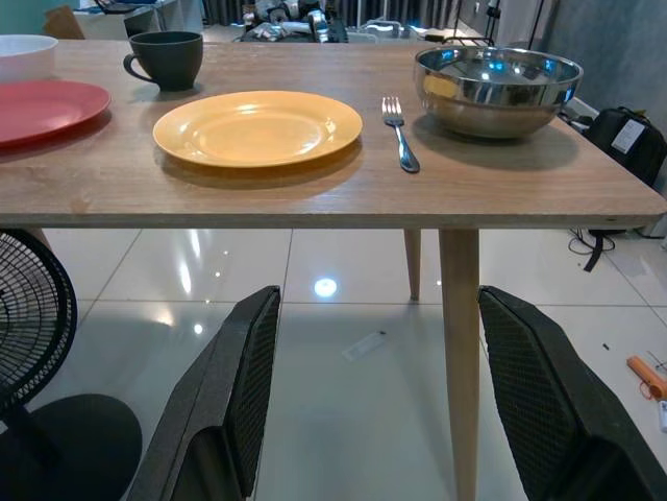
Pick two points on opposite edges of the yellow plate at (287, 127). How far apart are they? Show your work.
Actual span ≈ 20.0 cm
Edge pixels: (153, 135), (361, 123)
Apparent span = sqrt((361 - 153)^2 + (135 - 123)^2) = 208 px
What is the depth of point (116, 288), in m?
1.25
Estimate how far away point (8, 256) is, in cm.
60.6
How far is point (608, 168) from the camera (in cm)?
38.4
